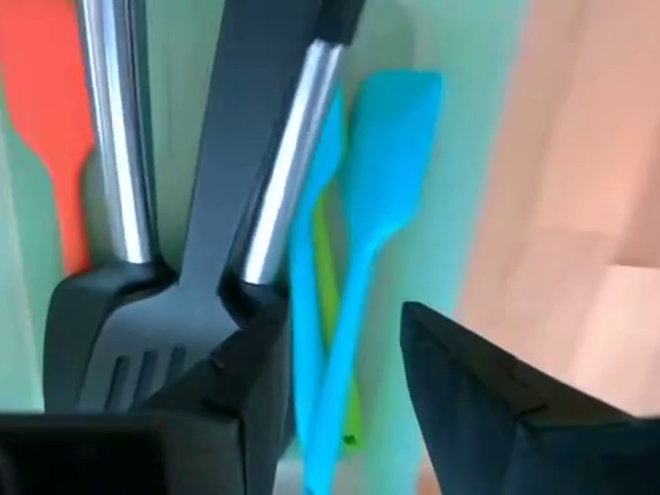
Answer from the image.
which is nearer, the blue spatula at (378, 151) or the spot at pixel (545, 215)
the blue spatula at (378, 151)

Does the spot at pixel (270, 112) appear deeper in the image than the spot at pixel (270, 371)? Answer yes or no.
yes

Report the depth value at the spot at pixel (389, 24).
172 millimetres

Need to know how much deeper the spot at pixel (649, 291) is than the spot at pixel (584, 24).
46 millimetres

